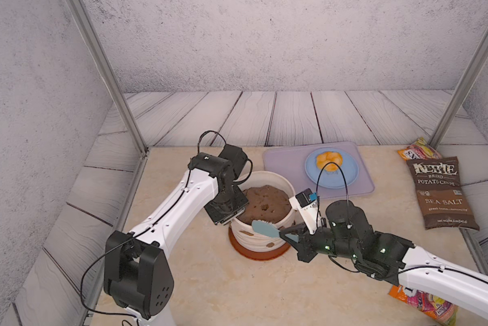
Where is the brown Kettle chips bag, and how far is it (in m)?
(442, 204), 1.028 m
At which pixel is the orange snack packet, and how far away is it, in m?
(419, 150), 1.173 m
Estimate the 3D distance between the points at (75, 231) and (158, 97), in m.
0.512
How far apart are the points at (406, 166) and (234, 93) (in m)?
0.693
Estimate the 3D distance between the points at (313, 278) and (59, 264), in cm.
67.6
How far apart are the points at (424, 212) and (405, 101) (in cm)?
40.2
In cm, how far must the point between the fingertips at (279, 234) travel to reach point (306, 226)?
10.1
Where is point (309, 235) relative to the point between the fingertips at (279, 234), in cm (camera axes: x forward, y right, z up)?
-8.4, 6.1, 1.4
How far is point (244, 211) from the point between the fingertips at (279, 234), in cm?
10.9
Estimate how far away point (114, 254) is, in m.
0.462
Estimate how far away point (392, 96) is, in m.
1.094
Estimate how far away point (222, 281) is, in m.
0.888
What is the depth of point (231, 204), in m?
0.725
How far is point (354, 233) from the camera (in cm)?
56.5
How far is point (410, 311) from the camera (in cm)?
82.7
